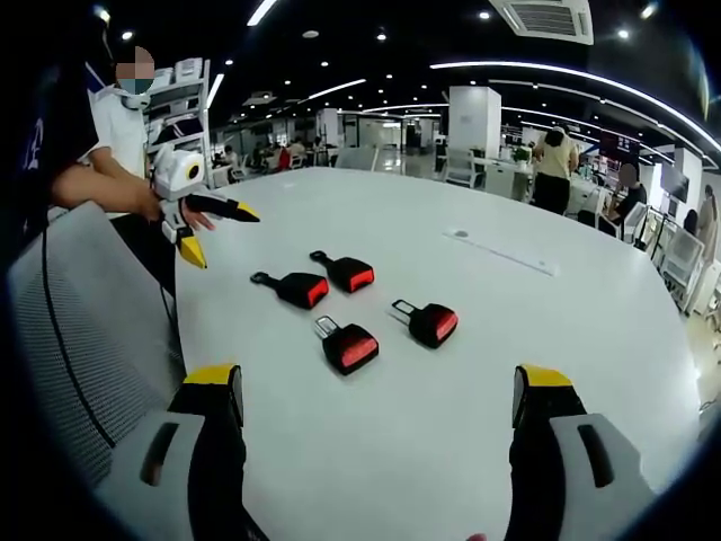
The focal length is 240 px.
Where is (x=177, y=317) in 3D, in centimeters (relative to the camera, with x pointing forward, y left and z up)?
(30.2, 32.2, -8.1)

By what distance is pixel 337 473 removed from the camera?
0.14m

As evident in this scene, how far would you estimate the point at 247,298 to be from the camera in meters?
0.36

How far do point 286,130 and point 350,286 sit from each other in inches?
265.72

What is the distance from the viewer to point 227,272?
42.8 cm

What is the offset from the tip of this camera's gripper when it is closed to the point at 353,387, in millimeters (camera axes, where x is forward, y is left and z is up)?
(101, 20, -60)

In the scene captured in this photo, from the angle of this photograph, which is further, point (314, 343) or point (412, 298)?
point (412, 298)

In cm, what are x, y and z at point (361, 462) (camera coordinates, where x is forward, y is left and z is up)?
(15.3, 0.6, -16.3)

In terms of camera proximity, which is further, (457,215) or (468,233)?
(457,215)

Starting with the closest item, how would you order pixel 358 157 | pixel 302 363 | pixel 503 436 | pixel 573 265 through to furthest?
1. pixel 503 436
2. pixel 302 363
3. pixel 573 265
4. pixel 358 157

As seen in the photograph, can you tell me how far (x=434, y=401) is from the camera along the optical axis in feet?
0.68

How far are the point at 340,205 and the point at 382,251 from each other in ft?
1.24

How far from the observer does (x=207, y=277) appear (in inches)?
16.16

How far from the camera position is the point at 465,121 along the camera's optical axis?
13.045 feet

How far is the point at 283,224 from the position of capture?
659 mm

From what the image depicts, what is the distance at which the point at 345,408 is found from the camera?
20.3 cm

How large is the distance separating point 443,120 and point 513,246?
19.160ft

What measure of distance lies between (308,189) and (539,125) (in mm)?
6686

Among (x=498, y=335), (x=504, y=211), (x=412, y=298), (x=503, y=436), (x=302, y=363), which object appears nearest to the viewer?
(x=503, y=436)

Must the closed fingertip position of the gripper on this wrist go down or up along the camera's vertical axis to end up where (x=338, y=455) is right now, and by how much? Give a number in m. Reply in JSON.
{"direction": "down", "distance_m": 0.099}

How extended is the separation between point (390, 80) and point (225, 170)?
4.18 m

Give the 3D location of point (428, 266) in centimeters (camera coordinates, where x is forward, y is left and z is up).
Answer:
(44.3, -11.3, 0.5)

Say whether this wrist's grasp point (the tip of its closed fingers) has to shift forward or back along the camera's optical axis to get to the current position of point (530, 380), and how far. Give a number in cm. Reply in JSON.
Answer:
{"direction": "back", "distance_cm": 4.6}

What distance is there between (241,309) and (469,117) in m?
5.28

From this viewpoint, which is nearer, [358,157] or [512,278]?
[512,278]

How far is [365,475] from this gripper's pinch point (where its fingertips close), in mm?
108

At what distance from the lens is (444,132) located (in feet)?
16.28
